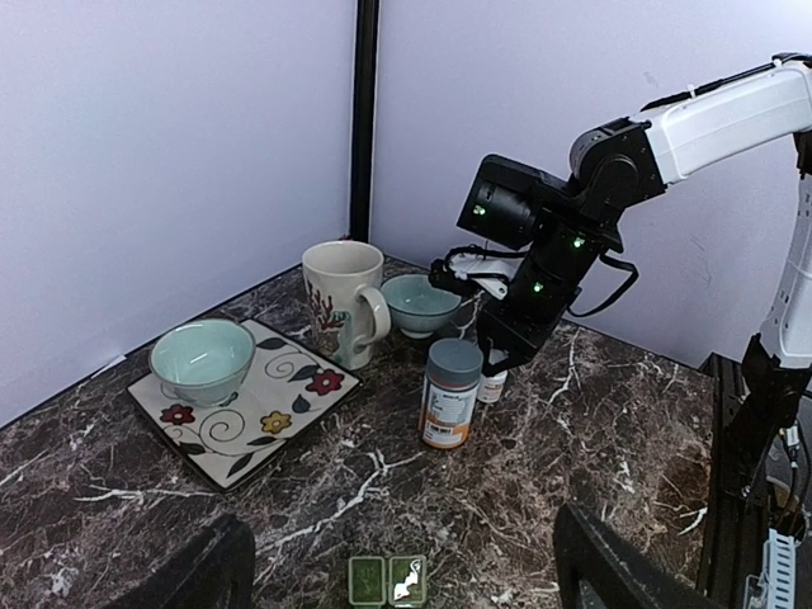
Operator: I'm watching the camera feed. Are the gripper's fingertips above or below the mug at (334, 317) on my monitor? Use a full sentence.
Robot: In the camera image, the gripper's fingertips are below the mug at (334, 317).
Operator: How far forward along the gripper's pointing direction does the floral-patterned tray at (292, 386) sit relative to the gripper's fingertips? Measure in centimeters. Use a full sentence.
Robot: Along the tool axis, the floral-patterned tray at (292, 386) sits beyond the tool tip by 34.4 cm.
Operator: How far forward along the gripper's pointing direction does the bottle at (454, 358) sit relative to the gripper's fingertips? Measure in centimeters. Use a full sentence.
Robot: Along the tool axis, the bottle at (454, 358) sits beyond the tool tip by 27.5 cm.
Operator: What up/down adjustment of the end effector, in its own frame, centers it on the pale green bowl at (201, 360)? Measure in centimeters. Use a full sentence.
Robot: The TCP, moving up or down in the gripper's own frame to center on the pale green bowl at (201, 360), needs to go 15.7 cm down.
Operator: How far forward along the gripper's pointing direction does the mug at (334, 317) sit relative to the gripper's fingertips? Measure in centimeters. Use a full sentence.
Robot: Along the tool axis, the mug at (334, 317) sits beyond the tool tip by 37.2 cm.
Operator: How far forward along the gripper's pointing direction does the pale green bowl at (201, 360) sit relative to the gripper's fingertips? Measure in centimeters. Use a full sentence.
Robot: Along the tool axis, the pale green bowl at (201, 360) sits beyond the tool tip by 33.3 cm.
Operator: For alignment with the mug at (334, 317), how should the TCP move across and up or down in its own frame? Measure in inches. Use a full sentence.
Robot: To center the mug at (334, 317) on the tool axis, the gripper moves 2.9 in to the left and 4.7 in down.
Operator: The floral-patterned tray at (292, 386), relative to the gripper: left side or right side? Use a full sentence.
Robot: Horizontally, the floral-patterned tray at (292, 386) is offset from the gripper to the left.
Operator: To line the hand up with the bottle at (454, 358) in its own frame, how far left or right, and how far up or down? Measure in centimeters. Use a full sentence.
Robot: Aligning the claw with the bottle at (454, 358) in the gripper's own frame takes 4.9 cm to the right and 11.4 cm down.
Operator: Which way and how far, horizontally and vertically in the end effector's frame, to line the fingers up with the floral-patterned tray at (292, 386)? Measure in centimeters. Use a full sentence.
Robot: The in-plane displacement from the gripper axis to the floral-patterned tray at (292, 386) amounts to 12.3 cm to the left and 19.4 cm down.
